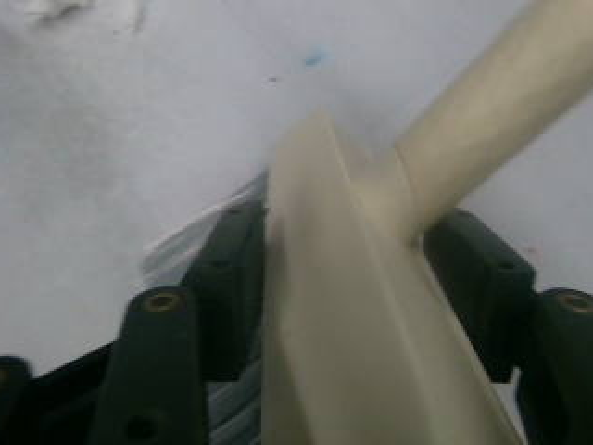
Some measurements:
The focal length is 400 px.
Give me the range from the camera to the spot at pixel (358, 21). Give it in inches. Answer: It's roughly 8.0 inches from the lens.
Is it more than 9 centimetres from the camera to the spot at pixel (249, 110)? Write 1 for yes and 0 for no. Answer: 1
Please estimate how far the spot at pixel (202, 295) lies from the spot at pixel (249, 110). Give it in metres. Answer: They're about 0.130 metres apart.
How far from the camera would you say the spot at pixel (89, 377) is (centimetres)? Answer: Approximately 6.5 centimetres.
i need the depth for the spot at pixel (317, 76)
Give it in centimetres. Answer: Maybe 19.2 centimetres.
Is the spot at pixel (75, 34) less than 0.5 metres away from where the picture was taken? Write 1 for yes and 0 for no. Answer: 1
